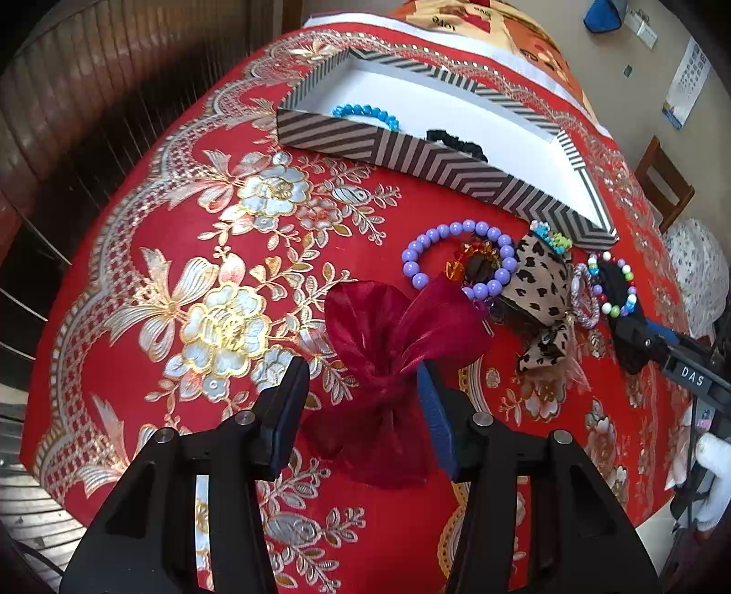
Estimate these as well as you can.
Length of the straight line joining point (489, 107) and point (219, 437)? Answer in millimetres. about 446 mm
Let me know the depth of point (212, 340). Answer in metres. about 0.136 m
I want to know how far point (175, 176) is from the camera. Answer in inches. about 7.0 in
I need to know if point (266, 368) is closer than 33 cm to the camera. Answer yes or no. yes
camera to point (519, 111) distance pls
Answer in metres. about 0.288 m
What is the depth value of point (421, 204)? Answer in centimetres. about 19.7 cm
